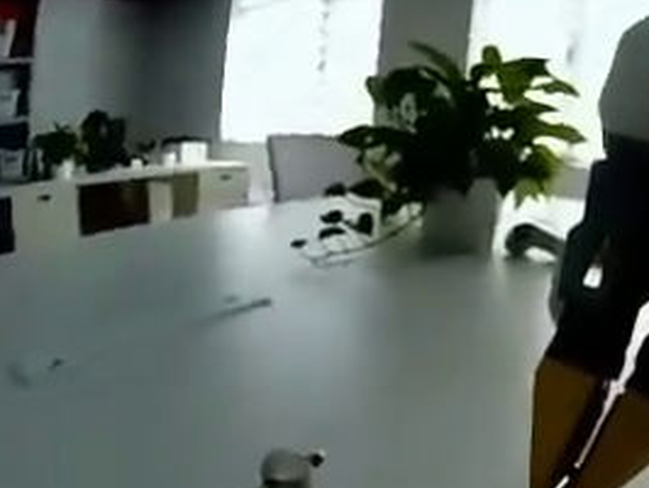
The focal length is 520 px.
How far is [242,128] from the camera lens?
172.24 inches

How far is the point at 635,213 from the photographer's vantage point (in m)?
0.16

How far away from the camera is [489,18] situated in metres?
2.65

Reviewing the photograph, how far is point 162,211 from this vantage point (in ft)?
11.63

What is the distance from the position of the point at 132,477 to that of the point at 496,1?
298.6cm

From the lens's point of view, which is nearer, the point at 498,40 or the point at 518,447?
the point at 518,447

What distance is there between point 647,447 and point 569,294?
0.06 m

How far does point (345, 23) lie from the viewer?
3489 mm

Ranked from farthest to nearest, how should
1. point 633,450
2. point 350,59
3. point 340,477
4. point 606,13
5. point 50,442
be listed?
point 350,59
point 606,13
point 50,442
point 340,477
point 633,450

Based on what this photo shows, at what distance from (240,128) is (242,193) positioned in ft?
3.69

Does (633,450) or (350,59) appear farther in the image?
(350,59)

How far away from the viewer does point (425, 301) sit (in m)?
0.59

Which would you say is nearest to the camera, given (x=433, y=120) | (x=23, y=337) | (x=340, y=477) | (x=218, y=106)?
(x=340, y=477)

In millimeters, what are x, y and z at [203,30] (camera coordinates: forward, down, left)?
(4706, -2087, 1256)

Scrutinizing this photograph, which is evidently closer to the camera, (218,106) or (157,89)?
(218,106)

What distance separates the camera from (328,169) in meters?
1.89

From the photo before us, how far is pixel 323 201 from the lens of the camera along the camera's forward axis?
145.8cm

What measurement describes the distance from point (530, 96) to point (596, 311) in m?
0.78

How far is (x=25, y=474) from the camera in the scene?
0.26 m

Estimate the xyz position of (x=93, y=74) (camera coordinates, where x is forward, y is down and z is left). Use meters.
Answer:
(4.969, -1.842, 2.525)

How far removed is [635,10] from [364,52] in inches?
70.74

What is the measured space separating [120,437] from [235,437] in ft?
0.26

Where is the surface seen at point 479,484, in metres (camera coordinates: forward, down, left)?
(0.258, 0.134, -0.083)
